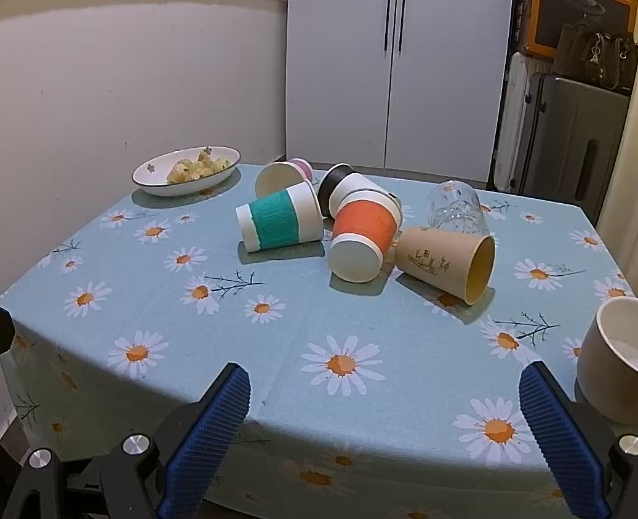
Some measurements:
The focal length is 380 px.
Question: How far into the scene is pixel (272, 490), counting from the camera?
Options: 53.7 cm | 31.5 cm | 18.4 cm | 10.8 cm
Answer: 31.5 cm

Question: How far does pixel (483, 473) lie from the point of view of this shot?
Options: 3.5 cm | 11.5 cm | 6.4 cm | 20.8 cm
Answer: 20.8 cm

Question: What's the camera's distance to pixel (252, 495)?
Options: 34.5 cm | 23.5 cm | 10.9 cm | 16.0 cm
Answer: 34.5 cm

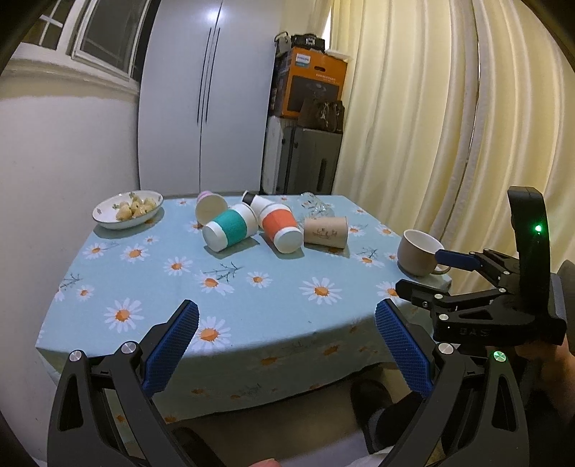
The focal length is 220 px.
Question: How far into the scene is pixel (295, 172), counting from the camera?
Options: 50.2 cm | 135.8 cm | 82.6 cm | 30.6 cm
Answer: 135.8 cm

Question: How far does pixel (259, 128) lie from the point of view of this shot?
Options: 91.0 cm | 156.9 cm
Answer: 156.9 cm

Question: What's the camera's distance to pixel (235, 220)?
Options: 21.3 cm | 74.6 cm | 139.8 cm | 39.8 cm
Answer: 39.8 cm

